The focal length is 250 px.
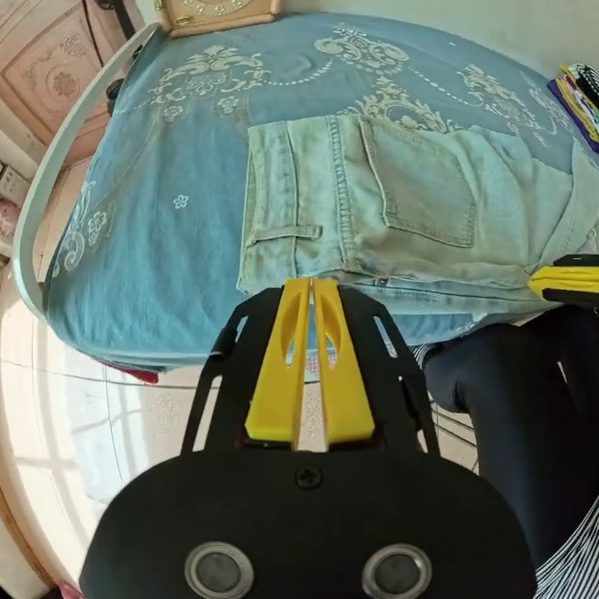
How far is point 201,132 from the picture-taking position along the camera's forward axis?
0.32 m

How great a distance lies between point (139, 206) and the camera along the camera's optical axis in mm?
285

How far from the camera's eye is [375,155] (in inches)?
9.46

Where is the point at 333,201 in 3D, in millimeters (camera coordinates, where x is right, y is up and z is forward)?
(32, 95, 226)

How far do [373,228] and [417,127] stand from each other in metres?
0.28

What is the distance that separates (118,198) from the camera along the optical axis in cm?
28.9

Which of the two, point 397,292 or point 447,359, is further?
point 447,359

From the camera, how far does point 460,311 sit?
25.1 centimetres

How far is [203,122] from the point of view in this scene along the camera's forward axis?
321mm

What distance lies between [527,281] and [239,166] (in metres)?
0.42

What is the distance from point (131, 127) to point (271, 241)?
39.4 centimetres

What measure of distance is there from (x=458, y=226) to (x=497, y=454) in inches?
11.20

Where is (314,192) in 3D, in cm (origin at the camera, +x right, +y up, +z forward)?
(1.5, 10.8, 23.6)

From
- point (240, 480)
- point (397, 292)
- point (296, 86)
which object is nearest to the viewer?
point (240, 480)

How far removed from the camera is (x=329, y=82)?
344mm

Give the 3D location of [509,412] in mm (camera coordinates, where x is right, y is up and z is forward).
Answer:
(246, -137, 210)

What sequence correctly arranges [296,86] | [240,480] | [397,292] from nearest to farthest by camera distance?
[240,480] < [397,292] < [296,86]

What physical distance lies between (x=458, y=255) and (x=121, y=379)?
1.03 metres

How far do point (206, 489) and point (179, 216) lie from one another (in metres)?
0.31

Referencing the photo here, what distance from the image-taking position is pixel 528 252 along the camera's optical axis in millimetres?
255

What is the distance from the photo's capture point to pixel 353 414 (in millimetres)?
66

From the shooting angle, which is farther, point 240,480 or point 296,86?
point 296,86

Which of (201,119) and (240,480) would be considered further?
(201,119)
